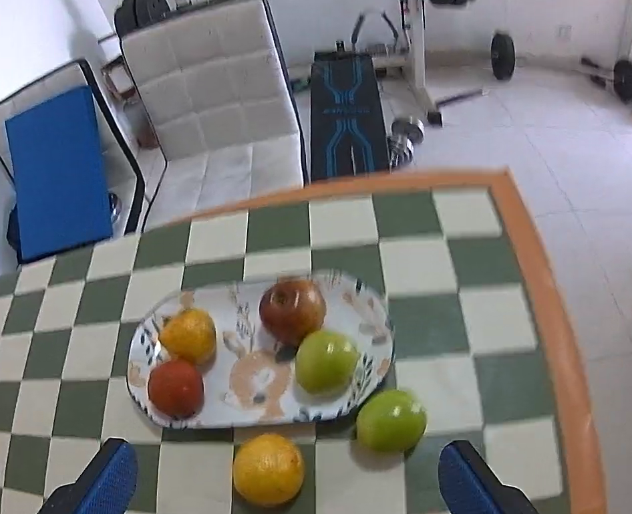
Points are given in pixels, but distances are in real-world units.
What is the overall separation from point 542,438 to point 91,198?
3.495 ft

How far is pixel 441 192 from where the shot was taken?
0.517 m

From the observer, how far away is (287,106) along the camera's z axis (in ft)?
3.481

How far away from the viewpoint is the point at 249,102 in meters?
1.052

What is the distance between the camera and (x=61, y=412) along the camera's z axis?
39.9 cm

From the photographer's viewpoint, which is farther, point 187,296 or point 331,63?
point 331,63

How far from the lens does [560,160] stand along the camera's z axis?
156.3 centimetres

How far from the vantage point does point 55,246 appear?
949mm

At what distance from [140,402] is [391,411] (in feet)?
0.805

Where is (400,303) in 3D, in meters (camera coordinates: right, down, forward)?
(0.090, 0.047, 0.429)

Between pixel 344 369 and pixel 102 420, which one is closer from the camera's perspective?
pixel 344 369

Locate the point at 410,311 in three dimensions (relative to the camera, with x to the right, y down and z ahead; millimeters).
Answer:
(99, 55, 421)

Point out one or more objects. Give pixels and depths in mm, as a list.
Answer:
- green apple [391, 420]: 311 mm
- oval patterned plate [245, 388]: 384 mm
- yellow lemon [267, 468]: 294 mm

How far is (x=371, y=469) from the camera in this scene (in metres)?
0.329

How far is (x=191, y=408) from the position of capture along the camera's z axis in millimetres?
349

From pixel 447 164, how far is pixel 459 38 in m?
0.995

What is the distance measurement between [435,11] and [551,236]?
136.7cm

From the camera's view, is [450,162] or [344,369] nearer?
[344,369]
